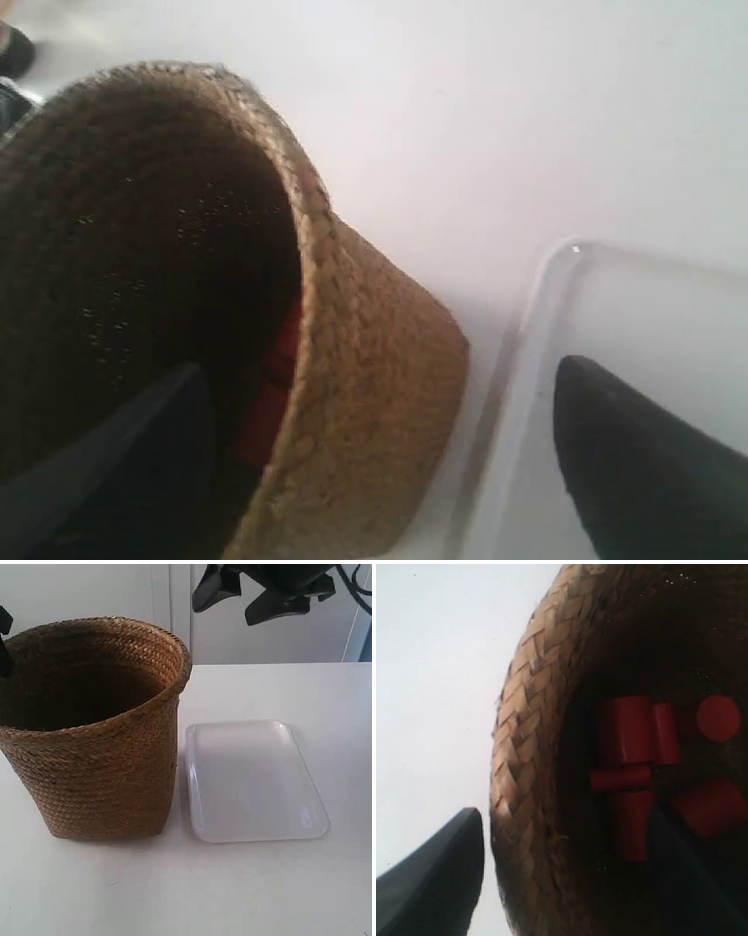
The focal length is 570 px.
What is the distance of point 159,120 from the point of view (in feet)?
0.957

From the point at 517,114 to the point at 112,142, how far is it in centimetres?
29.0

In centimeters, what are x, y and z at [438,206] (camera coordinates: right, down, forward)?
(5.2, -3.8, 45.0)

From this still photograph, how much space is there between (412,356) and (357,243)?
0.207 ft

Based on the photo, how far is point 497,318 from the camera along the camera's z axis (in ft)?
1.322

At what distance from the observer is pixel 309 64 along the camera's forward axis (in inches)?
21.77

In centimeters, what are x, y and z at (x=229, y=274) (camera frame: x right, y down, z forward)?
(-10.4, 1.4, 42.2)

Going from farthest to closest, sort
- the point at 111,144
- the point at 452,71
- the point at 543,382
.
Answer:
the point at 452,71
the point at 543,382
the point at 111,144

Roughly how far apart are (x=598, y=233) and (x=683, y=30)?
6.42 inches

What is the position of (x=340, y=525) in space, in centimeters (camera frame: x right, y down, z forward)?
(-1.4, 12.1, 25.8)

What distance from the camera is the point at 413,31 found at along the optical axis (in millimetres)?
514

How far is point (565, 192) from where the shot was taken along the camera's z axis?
1.354 ft

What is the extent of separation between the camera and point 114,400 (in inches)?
14.93

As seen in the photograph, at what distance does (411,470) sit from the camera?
12.20 inches

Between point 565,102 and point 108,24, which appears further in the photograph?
point 108,24

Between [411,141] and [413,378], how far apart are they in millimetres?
247

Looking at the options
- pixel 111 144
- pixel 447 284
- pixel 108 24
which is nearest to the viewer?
pixel 111 144

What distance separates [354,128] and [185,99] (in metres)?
0.255

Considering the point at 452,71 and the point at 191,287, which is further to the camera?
the point at 452,71

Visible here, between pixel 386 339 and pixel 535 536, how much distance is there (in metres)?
0.183

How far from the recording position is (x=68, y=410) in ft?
1.161

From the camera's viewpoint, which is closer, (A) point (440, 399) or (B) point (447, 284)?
(A) point (440, 399)

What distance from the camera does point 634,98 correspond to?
0.414 metres
